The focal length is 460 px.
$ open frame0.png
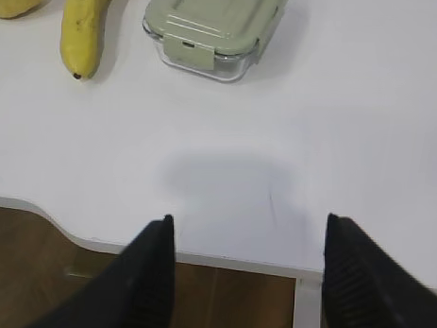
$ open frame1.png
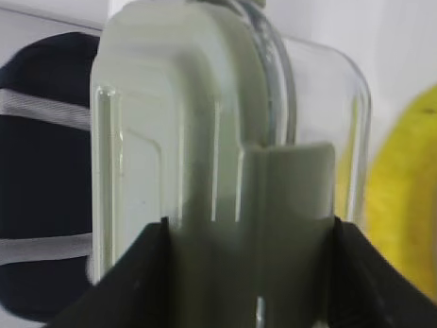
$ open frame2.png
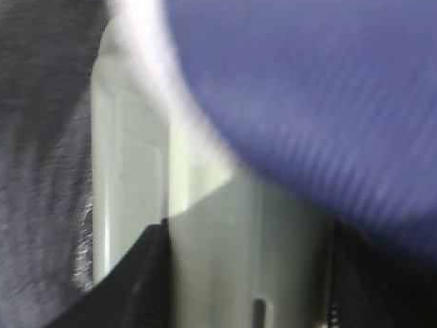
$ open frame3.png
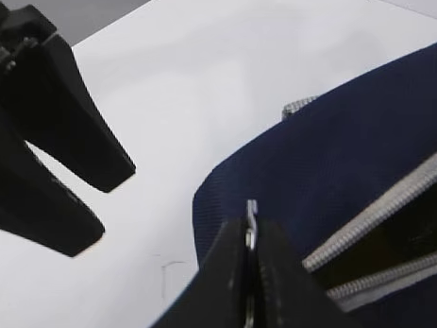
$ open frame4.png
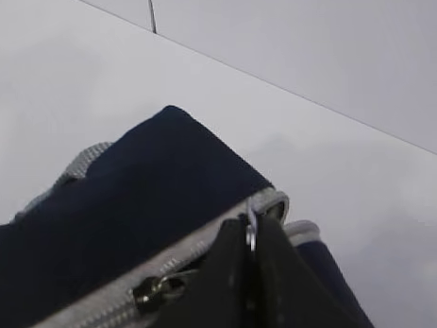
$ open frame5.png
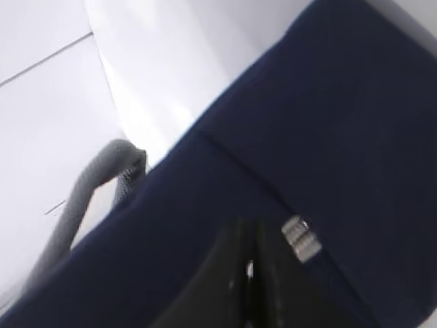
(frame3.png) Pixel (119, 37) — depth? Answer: 73.8 centimeters
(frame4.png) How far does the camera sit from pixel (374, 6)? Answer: 40.1 centimeters
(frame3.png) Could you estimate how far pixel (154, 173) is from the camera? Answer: 51.5 centimeters
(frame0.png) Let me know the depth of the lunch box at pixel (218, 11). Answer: 39.8 centimeters
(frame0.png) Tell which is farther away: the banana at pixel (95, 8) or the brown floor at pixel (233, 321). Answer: the brown floor
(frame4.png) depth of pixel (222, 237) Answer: 10.4 centimeters
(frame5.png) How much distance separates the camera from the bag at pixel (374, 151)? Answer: 16.3 centimeters
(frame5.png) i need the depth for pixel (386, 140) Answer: 16.5 centimeters
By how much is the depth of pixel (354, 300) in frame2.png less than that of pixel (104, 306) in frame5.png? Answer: 5.8 centimeters
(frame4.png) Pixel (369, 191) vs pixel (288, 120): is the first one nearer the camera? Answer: yep
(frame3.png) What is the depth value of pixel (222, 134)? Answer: 53.3 centimeters
